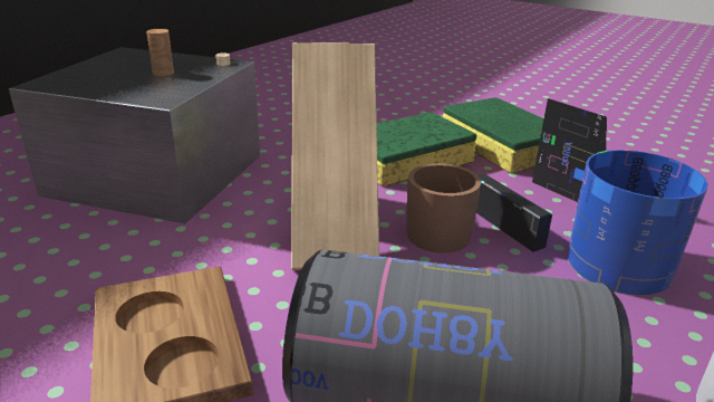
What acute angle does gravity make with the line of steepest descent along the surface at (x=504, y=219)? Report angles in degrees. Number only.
0
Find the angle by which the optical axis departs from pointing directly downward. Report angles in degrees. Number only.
61
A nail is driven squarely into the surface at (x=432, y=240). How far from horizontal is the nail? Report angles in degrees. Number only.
5
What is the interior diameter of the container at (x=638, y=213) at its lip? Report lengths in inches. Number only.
2
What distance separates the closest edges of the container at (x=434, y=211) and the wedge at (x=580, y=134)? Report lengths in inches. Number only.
4
